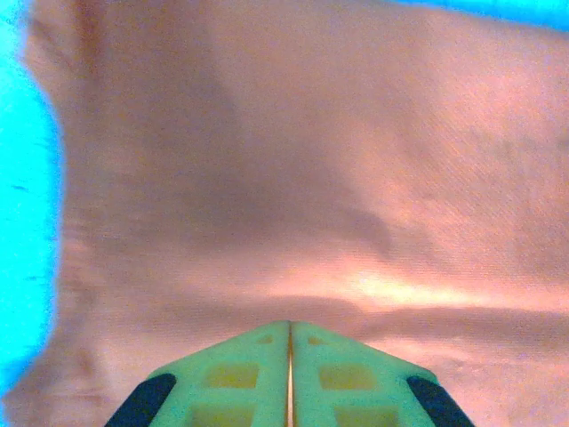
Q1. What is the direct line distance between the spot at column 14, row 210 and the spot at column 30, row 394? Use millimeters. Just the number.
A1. 80

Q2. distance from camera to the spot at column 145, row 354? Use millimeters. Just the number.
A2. 152

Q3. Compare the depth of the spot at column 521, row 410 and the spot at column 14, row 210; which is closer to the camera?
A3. spot at column 14, row 210

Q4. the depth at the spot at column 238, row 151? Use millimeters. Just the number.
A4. 144

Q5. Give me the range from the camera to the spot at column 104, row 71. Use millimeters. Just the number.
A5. 133

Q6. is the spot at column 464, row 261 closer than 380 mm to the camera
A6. yep

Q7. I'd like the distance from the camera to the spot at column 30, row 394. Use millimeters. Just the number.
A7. 148

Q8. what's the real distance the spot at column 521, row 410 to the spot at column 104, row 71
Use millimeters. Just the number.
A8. 260

